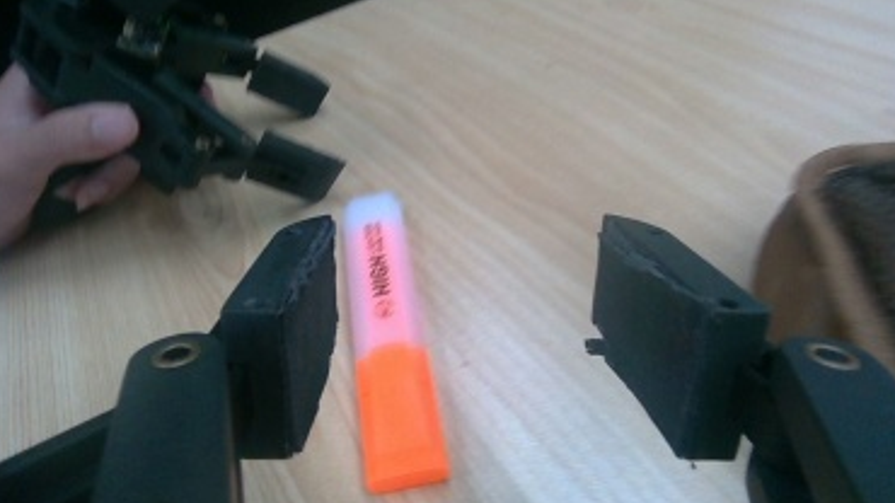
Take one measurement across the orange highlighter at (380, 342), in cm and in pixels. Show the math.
Physical span ≈ 2.4 cm
Edge pixels: (353, 346), (423, 338)
Span in pixels = √((423 − 353)² + (346 − 338)²) = 70 px
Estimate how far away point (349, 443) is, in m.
0.167
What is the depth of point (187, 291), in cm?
22.3
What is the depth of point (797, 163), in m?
0.228
